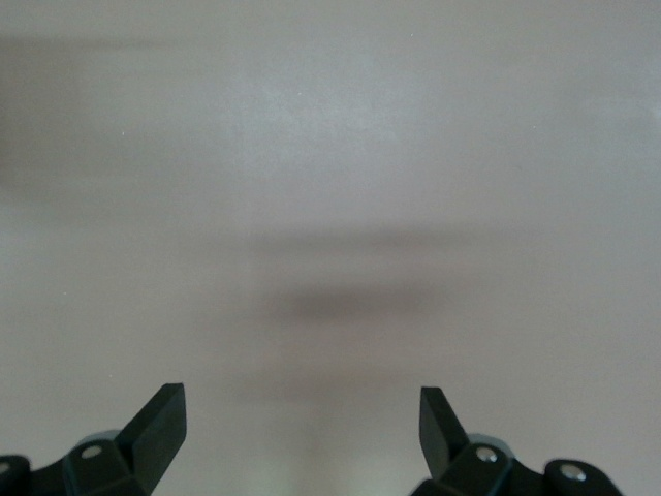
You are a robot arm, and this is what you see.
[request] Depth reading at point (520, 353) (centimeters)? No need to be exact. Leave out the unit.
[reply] 59
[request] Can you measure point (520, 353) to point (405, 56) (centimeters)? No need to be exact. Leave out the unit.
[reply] 45
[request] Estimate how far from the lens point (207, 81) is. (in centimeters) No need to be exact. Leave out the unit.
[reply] 52
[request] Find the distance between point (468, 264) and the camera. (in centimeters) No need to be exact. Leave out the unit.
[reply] 56
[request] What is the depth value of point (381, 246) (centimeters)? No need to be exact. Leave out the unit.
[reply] 56
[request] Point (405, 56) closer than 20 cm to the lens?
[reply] Nope.
